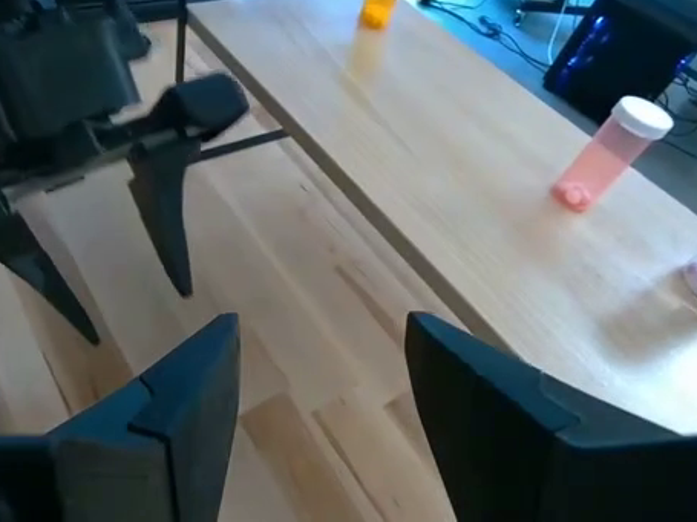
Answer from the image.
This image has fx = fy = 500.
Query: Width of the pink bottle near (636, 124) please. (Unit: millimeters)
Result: ~23 millimeters
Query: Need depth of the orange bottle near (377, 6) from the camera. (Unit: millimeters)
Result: ~376 millimeters
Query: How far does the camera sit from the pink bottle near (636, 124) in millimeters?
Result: ~241 millimeters
